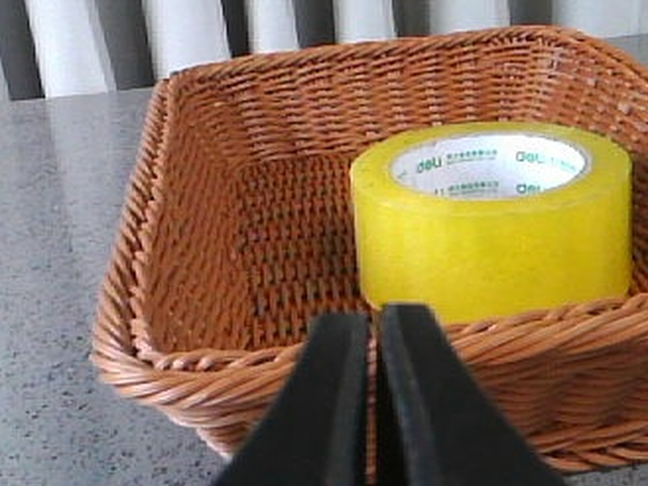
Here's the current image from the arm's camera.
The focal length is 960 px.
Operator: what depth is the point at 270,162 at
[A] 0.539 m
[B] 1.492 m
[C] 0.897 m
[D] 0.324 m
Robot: [A] 0.539 m
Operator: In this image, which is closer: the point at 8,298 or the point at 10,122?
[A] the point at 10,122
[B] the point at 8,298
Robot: [B] the point at 8,298
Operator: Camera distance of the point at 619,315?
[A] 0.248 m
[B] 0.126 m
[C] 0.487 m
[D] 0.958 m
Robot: [A] 0.248 m
